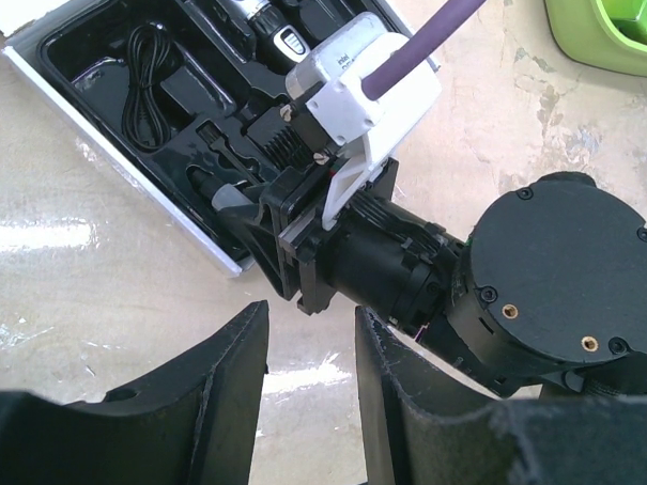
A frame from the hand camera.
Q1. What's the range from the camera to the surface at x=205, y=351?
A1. 9.8cm

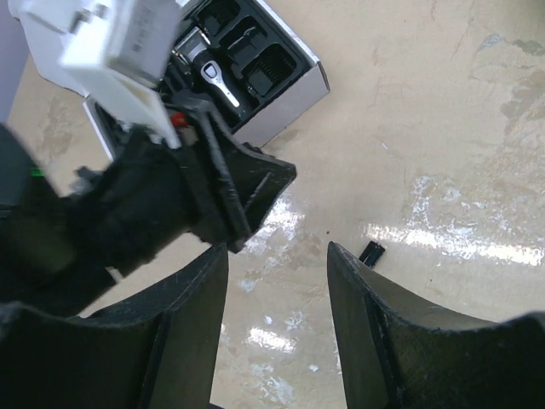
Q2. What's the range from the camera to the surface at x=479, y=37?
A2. 36.8cm

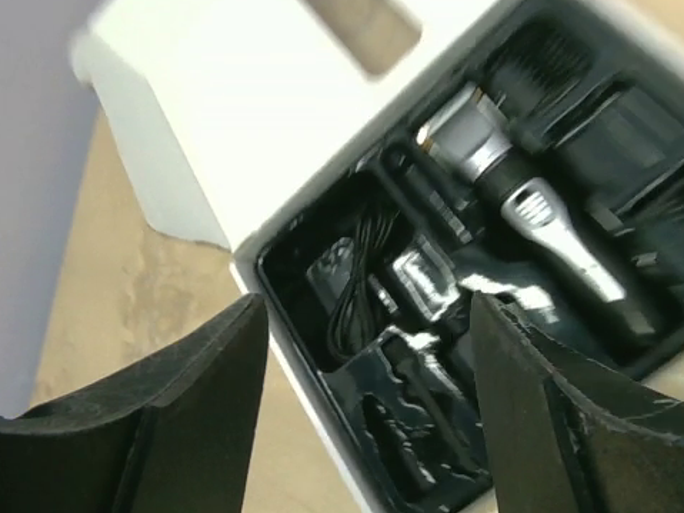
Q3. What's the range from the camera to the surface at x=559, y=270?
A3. 28.6cm

